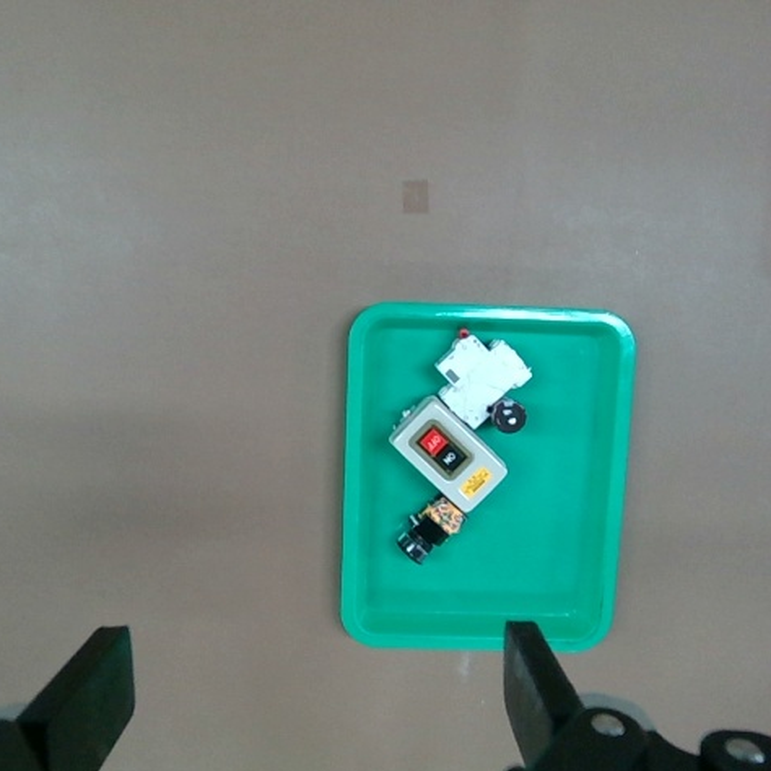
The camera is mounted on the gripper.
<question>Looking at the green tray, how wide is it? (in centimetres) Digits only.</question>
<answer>26.2</answer>
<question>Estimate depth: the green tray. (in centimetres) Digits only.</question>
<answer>62.4</answer>
